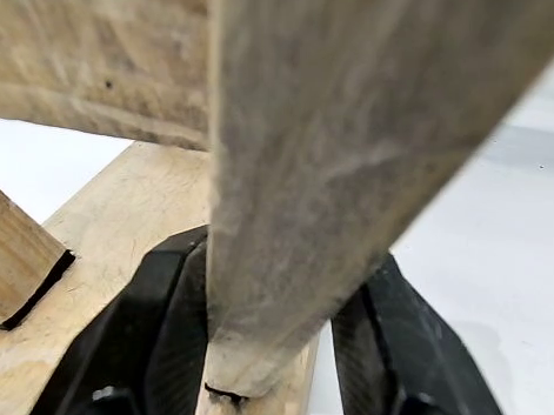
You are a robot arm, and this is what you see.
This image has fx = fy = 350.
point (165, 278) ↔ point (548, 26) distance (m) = 0.062
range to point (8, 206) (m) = 0.147
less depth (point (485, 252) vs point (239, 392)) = point (239, 392)
